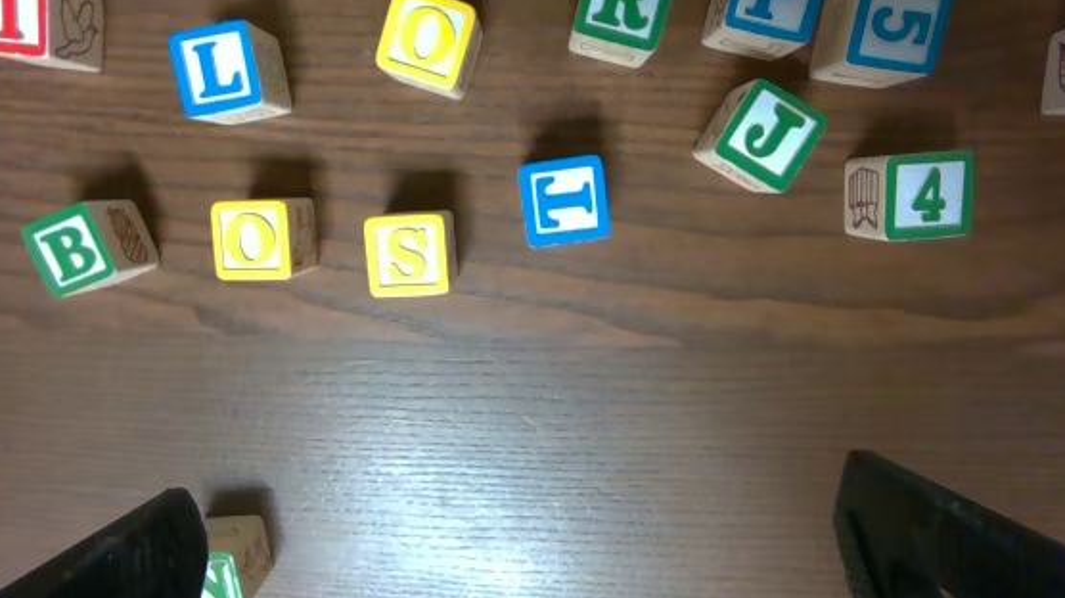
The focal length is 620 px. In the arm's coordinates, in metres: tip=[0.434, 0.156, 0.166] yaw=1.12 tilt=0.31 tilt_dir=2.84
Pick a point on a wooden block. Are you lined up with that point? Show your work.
Wooden block: at (35, 18)
Going straight down, the gripper lands at: (521, 328)
Offset right in the picture ≈ -0.176 m
Offset up in the picture ≈ 0.119 m
Picture right, in the arm's axes = (cos(yaw), sin(yaw)) = (cos(1.12), sin(1.12)) = (0.436, 0.900)
Picture up, in the arm's axes = (-sin(yaw), cos(yaw)) = (-0.900, 0.436)
Move = offset right × picture right + offset up × picture up = -0.176 × (0.436, 0.900) + 0.119 × (-0.900, 0.436) = (-0.184, -0.107) m
Target = tip + move = (0.434, 0.156) + (-0.184, -0.107) = (0.250, 0.049) m
Length of the move = √((-0.184)² + (-0.107)²) = 0.213 m
Lined up (within 0.02 m)? 0.213 ≥ 0.02, so no
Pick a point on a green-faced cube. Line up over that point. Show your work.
Green-faced cube: at (908, 190)
Going straight down, the gripper lands at: (521, 328)
Offset right in the picture ≈ 0.137 m
Offset up in the picture ≈ 0.056 m
Picture right, in the arm's axes = (cos(yaw), sin(yaw)) = (cos(1.12), sin(1.12)) = (0.436, 0.900)
Picture up, in the arm's axes = (-sin(yaw), cos(yaw)) = (-0.900, 0.436)
Move = offset right × picture right + offset up × picture up = 0.137 × (0.436, 0.900) + 0.056 × (-0.900, 0.436) = (0.009, 0.148) m
Target = tip + move = (0.434, 0.156) + (0.009, 0.148) = (0.443, 0.304) m
Length of the move = √(0.009² + 0.148²) = 0.148 m
Lined up before moving (within 0.02 m)? 0.148 ≥ 0.02, so no
